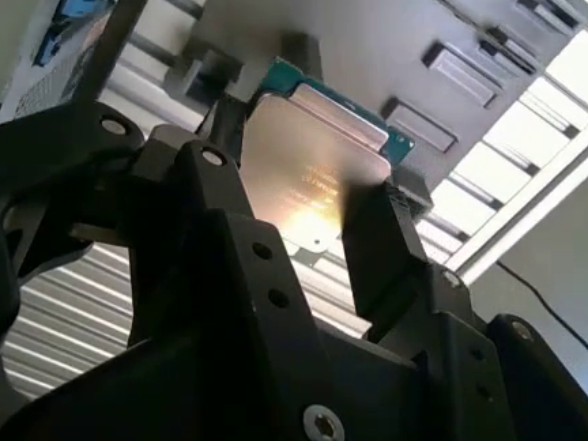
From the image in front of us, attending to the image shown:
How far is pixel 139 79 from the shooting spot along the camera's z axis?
37.4 centimetres

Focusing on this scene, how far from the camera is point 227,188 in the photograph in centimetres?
10.1

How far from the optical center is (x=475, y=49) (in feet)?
1.179

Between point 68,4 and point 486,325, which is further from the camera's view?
point 68,4

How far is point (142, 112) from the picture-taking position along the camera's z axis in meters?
0.389

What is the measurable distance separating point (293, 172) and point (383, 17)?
0.800ft

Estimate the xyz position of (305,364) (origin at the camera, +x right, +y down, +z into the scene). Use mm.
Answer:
(1, 18, 71)

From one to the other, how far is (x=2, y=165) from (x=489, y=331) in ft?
0.317

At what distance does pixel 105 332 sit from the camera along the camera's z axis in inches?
20.49

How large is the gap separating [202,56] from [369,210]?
9.59 inches

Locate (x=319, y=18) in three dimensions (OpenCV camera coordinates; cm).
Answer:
(1.7, -13.3, 34.6)

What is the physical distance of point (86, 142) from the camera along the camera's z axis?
0.092 m

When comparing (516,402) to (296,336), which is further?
(516,402)

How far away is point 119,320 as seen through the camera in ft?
1.681

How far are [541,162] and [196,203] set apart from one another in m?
0.390

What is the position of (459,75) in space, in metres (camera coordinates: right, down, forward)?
(0.113, -0.099, 0.362)

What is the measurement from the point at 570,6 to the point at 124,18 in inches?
10.99

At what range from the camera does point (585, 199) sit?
1.426m

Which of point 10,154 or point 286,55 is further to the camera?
point 286,55

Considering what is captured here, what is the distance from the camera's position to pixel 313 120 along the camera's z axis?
128 mm

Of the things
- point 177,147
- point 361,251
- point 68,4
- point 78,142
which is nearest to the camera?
point 78,142

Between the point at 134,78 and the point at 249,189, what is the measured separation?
0.873ft

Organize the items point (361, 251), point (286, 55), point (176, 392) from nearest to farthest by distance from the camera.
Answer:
1. point (176, 392)
2. point (361, 251)
3. point (286, 55)
